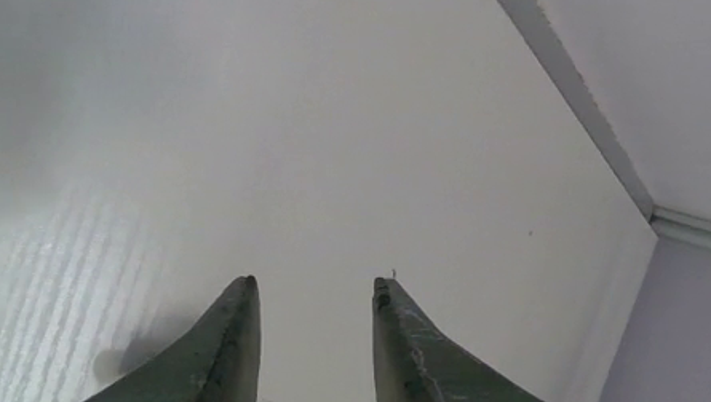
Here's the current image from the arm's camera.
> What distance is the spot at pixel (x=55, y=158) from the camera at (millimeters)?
roughly 140 millimeters
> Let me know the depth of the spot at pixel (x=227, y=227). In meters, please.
roughly 0.190 meters
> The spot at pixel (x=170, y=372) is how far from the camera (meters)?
roughly 0.090 meters
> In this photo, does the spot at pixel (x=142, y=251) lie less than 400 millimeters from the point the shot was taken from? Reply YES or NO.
YES
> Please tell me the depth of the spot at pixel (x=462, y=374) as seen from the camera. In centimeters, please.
roughly 9.1 centimeters
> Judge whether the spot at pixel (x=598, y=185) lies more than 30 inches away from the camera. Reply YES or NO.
NO
